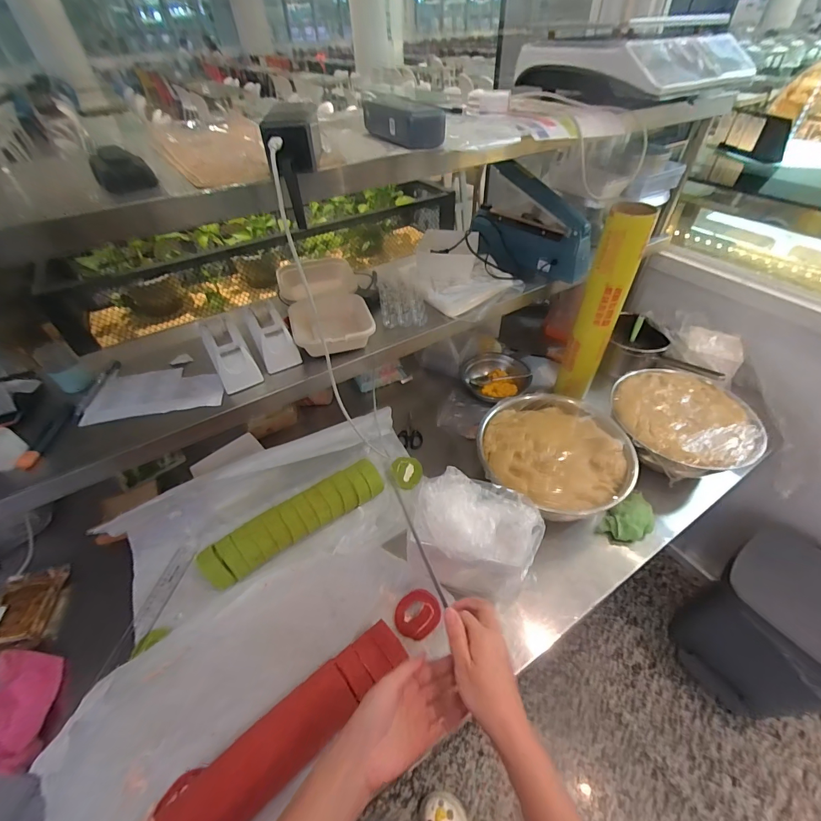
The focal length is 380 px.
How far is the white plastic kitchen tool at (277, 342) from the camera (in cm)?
67.7
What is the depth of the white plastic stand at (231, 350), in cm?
64.3
